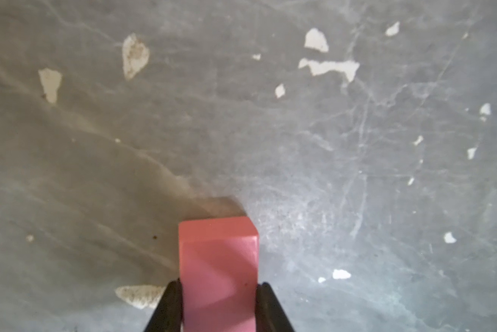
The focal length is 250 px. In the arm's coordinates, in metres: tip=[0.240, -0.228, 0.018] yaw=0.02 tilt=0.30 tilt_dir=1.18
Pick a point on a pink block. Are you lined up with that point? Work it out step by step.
Pink block: pixel (218, 242)
Where the gripper would land: (214, 296)
Error right in the picture: about 0.000 m
Error up in the picture: about 0.023 m
Picture right, in the arm's axes = (cos(yaw), sin(yaw)) = (cos(0.02), sin(0.02)) = (1.000, 0.020)
Picture up, in the arm's axes = (-sin(yaw), cos(yaw)) = (-0.020, 1.000)
Move = error right * picture right + error up * picture up = 0.000 * (1.000, 0.020) + 0.023 * (-0.020, 1.000) = (0.000, 0.023) m
New position = tip + move = (0.240, -0.228) + (0.000, 0.023) = (0.240, -0.205) m
Distance to move = sqrt(0.000^2 + 0.023^2) = 0.023 m
Lined up (within 0.02 m)? 0.023 >= 0.02, so no
